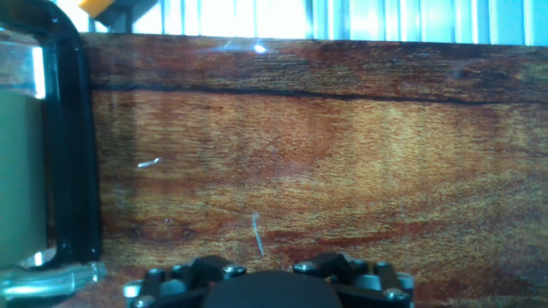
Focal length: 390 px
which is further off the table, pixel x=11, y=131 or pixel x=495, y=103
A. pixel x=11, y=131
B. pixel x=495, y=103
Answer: A
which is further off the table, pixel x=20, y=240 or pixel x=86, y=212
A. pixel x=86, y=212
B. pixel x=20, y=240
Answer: B
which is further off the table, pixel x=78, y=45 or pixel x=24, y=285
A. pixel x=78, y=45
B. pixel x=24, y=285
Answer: B
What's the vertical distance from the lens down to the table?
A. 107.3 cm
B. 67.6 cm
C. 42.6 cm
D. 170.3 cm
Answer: C
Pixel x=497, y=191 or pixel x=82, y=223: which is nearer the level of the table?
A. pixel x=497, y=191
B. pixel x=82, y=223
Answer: A
